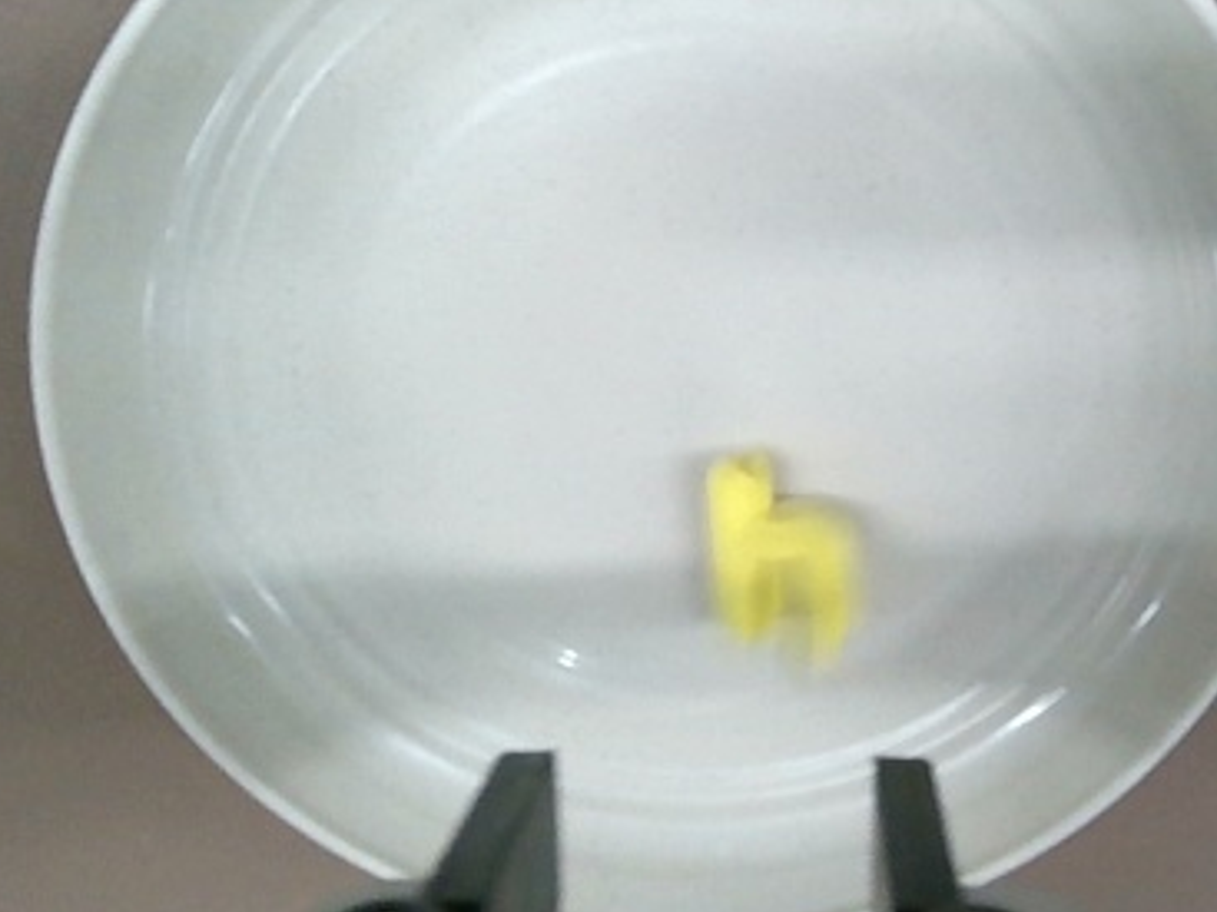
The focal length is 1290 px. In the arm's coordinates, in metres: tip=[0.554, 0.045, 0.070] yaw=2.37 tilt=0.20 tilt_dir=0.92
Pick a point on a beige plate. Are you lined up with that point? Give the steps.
Beige plate: pixel (399, 94)
Where the gripper would land: (729, 594)
Offset right in the image ~ -0.048 m
Offset up in the image ~ 0.087 m
Image right, in the arm's axes = (cos(yaw), sin(yaw)) = (cos(2.37), sin(2.37)) = (-0.717, 0.697)
Image up, in the arm's axes = (-sin(yaw), cos(yaw)) = (-0.697, -0.717)
Move = offset right * image right + offset up * image up = -0.048 * (-0.717, 0.697) + 0.087 * (-0.697, -0.717) = (-0.026, -0.096) m
Goal = tip + move = (0.554, 0.045) + (-0.026, -0.096) = (0.528, -0.051) m
Length of the move = sqrt((-0.026)**2 + (-0.096)**2) = 0.099 m
Lined up (within 0.02 m)? 0.099 >= 0.02, so no
